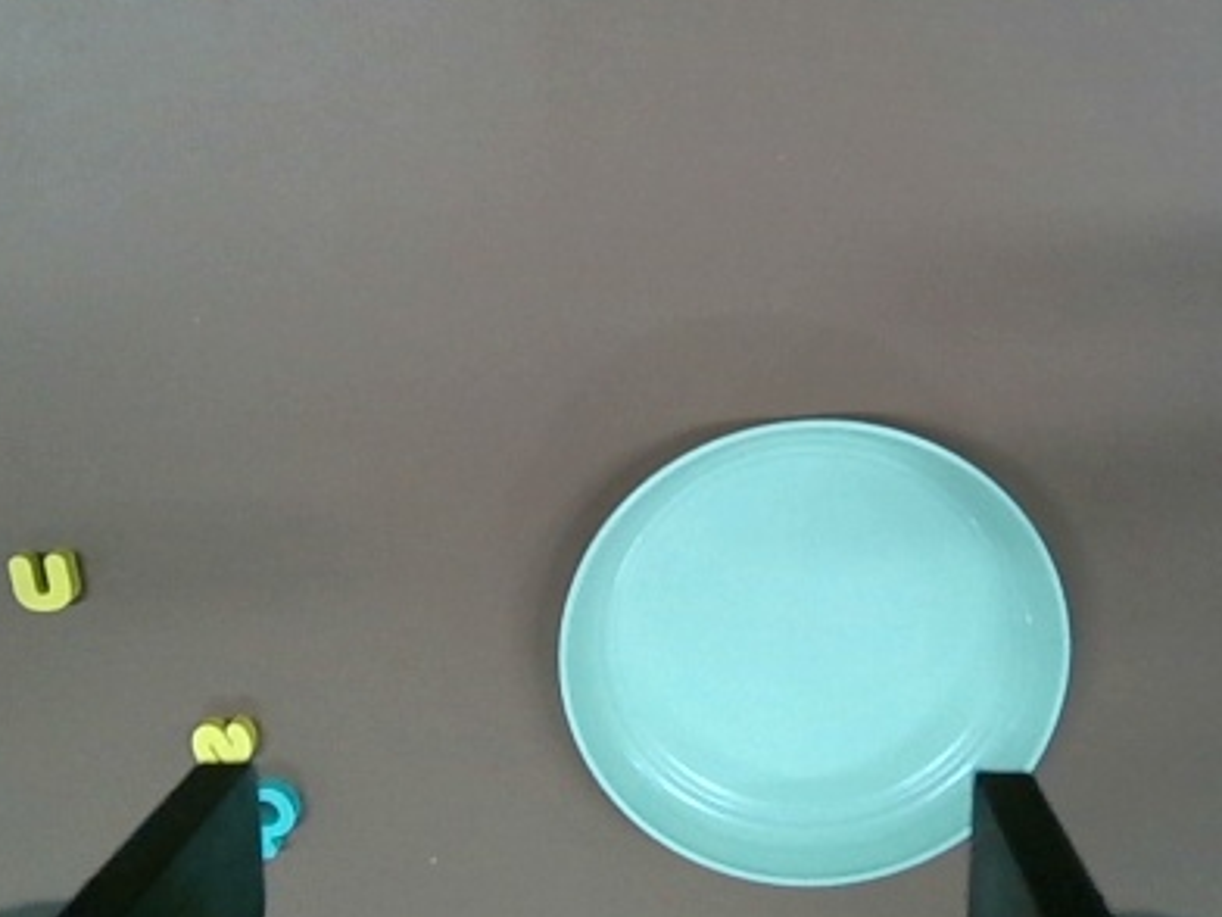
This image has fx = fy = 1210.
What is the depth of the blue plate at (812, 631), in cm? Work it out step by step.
Actual size ≈ 19.7 cm
Edge pixels: (562, 653), (1067, 653)
Size in the image = 1067 - 562 = 505 px
Distance = focal length × actual size / size in the image = 1210 × 19.7 / 505 = 47.2 cm
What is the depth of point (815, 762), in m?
0.500
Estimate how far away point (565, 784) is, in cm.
50.9
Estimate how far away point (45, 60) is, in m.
0.442
